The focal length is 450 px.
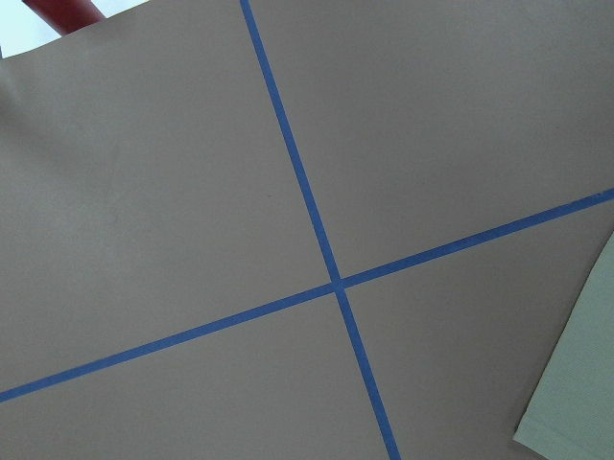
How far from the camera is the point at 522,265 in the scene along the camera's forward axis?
1.397 ft

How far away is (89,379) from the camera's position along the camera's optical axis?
0.47 meters

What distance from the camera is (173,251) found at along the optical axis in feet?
1.58

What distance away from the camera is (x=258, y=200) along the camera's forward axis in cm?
47.6

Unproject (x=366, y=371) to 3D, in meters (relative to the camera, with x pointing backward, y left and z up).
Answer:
(-0.430, -0.056, -0.134)

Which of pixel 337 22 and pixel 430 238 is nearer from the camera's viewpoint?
pixel 430 238

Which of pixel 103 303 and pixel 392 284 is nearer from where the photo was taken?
pixel 392 284

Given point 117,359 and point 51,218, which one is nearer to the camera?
point 117,359

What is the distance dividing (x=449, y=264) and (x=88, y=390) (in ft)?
1.29

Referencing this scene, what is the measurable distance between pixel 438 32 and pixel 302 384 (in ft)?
1.30

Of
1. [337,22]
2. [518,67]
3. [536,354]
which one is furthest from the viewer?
[337,22]

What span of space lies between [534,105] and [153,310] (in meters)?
0.45

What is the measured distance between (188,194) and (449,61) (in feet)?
1.03

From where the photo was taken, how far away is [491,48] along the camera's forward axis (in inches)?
18.42

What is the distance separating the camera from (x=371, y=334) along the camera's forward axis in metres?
0.43

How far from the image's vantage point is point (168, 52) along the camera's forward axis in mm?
525

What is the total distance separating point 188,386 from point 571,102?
1.577 ft

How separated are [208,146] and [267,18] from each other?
0.539 feet

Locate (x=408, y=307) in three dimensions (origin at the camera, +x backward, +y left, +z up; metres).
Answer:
(-0.435, -0.098, -0.073)

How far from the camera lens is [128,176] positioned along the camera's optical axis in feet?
1.65

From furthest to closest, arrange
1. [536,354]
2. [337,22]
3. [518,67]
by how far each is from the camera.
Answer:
[337,22] → [518,67] → [536,354]

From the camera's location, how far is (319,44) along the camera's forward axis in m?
0.50

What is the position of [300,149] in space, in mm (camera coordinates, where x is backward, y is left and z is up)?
(-480, 7, 90)
